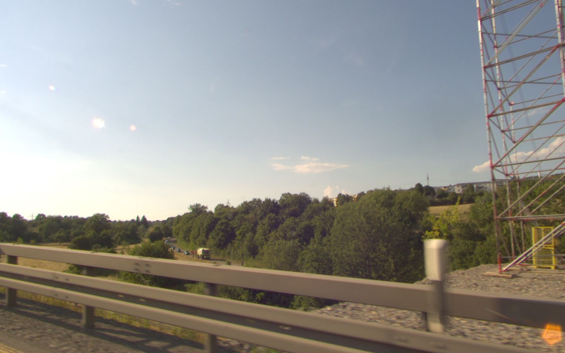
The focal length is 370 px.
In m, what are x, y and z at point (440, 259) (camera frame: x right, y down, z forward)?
(33.18, 16.89, 76.79)

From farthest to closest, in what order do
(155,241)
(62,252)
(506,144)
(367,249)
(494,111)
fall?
(155,241)
(367,249)
(506,144)
(494,111)
(62,252)

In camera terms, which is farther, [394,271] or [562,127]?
[394,271]

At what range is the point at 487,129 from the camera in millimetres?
15110

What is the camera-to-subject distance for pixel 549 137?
19.0 meters

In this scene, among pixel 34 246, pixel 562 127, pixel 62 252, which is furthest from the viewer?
pixel 562 127

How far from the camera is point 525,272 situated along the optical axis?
1607cm

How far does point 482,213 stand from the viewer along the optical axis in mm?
78702

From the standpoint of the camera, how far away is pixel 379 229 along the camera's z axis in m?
33.1

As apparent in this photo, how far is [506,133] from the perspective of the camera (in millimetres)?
17833

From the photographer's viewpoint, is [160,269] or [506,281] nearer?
[506,281]

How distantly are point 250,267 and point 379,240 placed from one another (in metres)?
17.4

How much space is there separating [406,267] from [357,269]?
8.23m

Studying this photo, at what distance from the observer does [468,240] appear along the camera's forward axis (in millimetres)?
75455

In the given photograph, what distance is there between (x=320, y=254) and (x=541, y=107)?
2204 centimetres

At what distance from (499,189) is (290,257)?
3025cm

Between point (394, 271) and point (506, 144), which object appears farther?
point (394, 271)

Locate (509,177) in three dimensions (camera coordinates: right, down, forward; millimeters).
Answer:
(10557, 67, 17246)

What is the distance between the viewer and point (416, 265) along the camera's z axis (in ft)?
102

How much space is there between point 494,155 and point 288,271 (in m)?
31.2

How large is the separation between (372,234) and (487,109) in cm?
1720

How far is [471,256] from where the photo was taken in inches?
2800

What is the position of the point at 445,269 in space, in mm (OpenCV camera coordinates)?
(33710, 18481, 75394)
